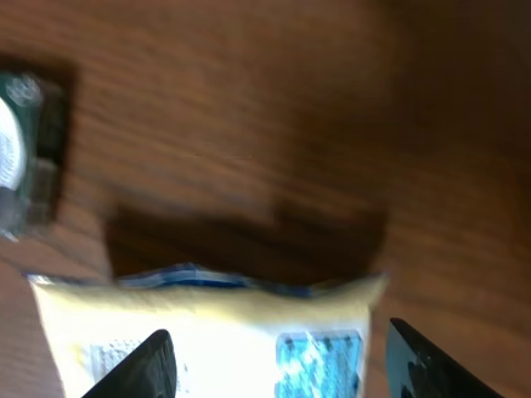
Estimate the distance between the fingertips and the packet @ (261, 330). About 0.039 metres straight-line.
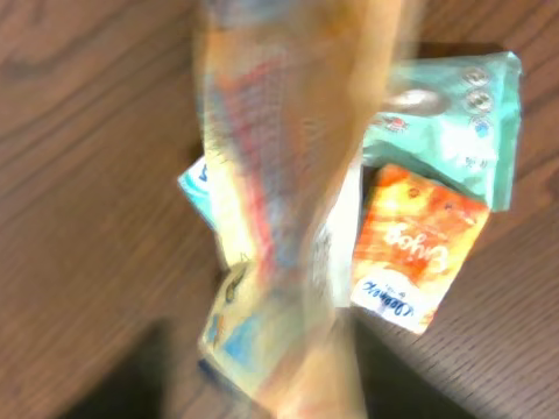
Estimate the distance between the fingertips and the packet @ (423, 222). About 0.129 metres straight-line.
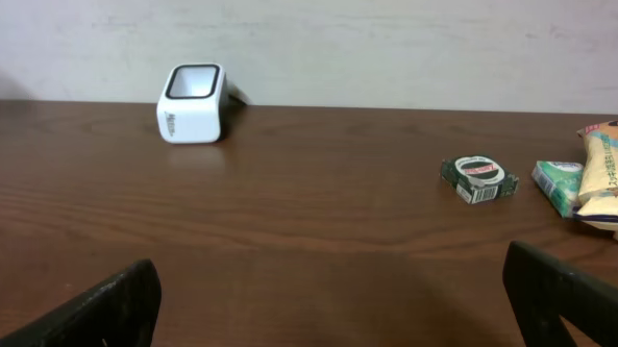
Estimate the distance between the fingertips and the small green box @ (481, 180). About 0.335 metres straight-line.
